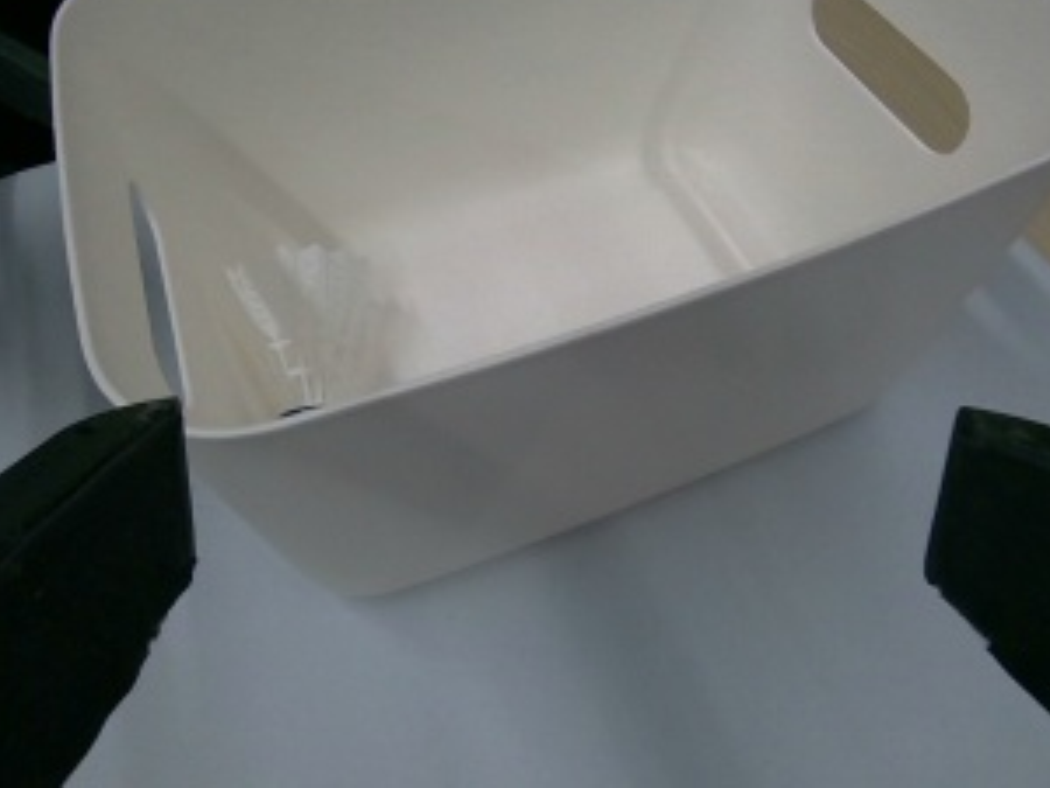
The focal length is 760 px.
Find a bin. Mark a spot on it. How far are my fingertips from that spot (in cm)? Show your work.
Where the fingertips would meet: at (541, 426), depth ≈ 11.2 cm
Bin: at (582, 211), depth ≈ 35.9 cm
Forward = object depth - fingertip depth = 35.9 - 11.2 = 24.7 cm
Right of the fingertips ≈ 4.0 cm
Down from the fingertips ≈ -8.3 cm
Total distance = sqrt(forward^2 + right^2 + down^2) = sqrt(24.7^2 + 4.0^2 + (-8.3)^2) = 26.4 cm
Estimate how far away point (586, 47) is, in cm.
32.2
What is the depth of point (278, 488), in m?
0.169
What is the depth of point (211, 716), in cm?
25.4
